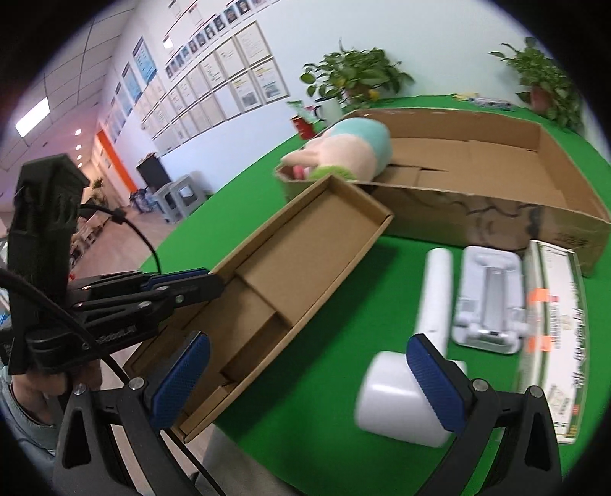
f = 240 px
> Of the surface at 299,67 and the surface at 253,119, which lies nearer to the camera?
Out of the surface at 299,67 and the surface at 253,119, closest to the camera is the surface at 299,67.
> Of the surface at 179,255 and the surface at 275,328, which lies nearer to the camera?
Out of the surface at 179,255 and the surface at 275,328, closest to the camera is the surface at 275,328.
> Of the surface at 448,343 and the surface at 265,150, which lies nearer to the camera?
Out of the surface at 448,343 and the surface at 265,150, closest to the camera is the surface at 448,343.
